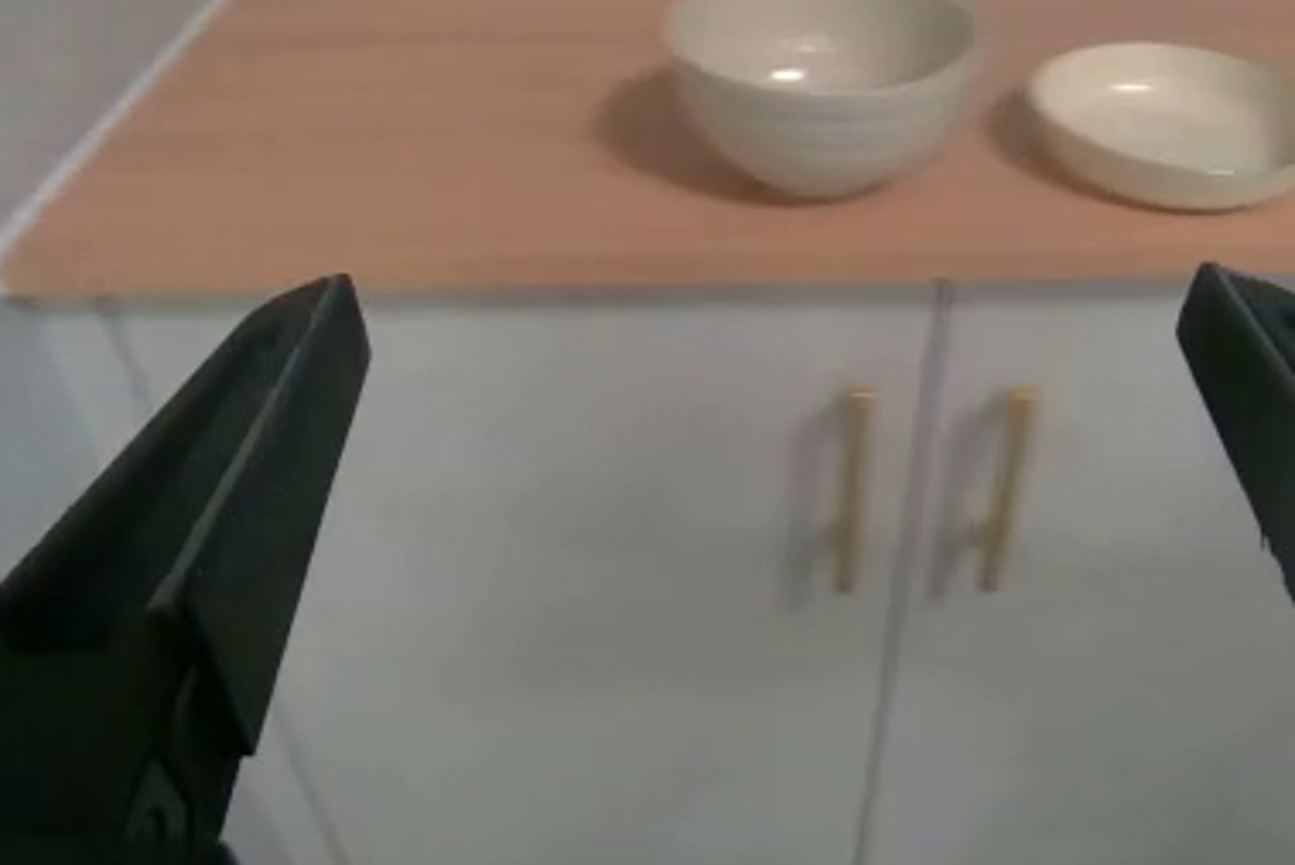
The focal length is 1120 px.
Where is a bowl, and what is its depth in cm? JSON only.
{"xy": [825, 56], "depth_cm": 56.2}
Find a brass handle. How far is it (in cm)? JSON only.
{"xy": [1023, 391], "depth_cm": 54.2}
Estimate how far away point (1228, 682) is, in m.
0.711
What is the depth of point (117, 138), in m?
0.564
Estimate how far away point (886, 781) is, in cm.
79.3
